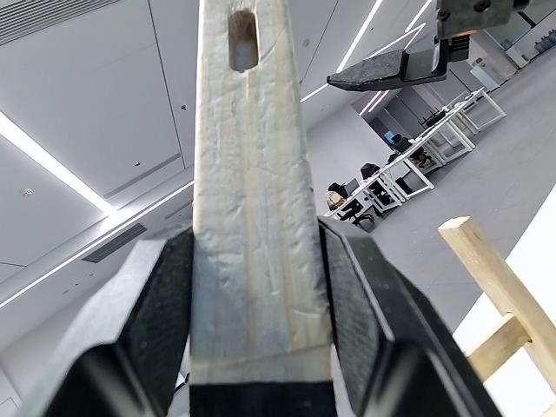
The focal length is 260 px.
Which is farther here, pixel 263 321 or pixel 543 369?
pixel 543 369

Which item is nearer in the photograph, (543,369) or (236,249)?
(236,249)

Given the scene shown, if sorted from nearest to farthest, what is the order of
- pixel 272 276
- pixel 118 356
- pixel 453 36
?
pixel 118 356 → pixel 272 276 → pixel 453 36

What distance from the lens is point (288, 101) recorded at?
95mm

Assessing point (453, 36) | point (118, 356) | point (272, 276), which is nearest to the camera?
point (118, 356)

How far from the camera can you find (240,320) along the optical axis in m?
0.072

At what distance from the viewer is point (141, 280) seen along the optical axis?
0.060 metres

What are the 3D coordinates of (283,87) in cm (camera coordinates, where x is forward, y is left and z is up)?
(9.6, -0.4, 4.7)

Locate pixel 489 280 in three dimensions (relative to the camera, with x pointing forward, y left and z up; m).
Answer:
(0.209, -0.172, -0.051)

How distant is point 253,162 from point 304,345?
0.192 feet

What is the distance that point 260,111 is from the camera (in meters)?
0.094

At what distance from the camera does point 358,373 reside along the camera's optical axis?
63mm

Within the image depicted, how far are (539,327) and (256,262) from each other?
261mm

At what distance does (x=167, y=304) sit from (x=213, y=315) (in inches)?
0.53

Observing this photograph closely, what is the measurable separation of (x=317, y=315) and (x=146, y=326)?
0.142 feet

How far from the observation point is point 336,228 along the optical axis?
78 mm

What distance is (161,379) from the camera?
0.063 meters

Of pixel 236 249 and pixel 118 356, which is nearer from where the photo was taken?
pixel 118 356

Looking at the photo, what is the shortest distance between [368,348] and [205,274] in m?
0.047

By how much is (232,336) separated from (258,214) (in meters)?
0.036

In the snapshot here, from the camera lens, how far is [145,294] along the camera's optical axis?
0.059m

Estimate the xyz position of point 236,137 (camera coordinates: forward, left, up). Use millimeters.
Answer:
(92, 13, 28)

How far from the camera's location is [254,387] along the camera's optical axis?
0.223 feet
